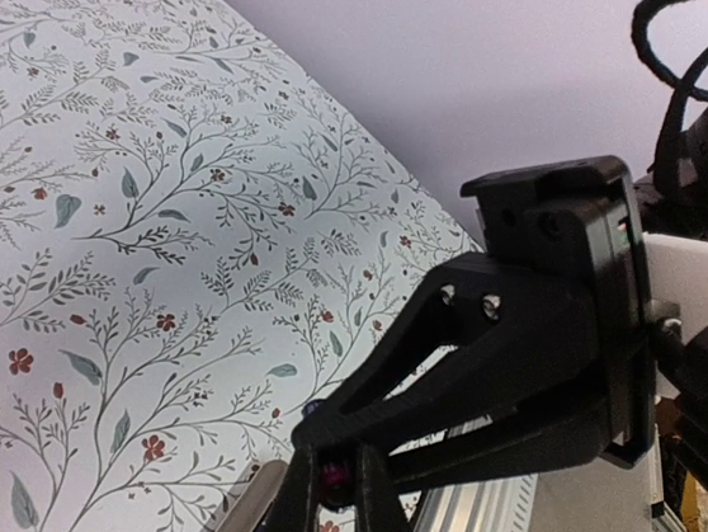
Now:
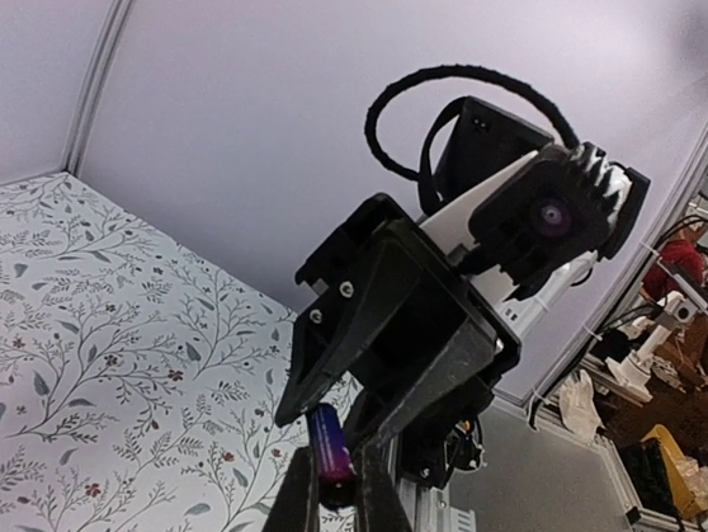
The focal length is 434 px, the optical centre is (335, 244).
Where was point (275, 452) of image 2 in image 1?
[377, 325]
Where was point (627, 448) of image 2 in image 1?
[663, 439]
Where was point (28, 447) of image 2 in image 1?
[98, 255]
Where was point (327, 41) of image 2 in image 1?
out of view
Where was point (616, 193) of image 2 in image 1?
moved
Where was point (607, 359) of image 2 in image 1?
hidden
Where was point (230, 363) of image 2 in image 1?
[346, 212]
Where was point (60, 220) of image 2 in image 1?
[183, 20]
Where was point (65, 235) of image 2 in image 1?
[186, 36]
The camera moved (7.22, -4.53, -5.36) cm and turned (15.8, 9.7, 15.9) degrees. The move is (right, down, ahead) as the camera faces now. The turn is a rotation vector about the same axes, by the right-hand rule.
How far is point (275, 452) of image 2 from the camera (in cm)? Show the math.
Same point in image 1: (377, 325)
Lens distortion: too large to triangulate
Depth by eye ≈ 42.4 cm
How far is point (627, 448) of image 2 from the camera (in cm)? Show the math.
Same point in image 1: (663, 439)
Lens distortion: too large to triangulate
Depth by eye ≈ 85.0 cm
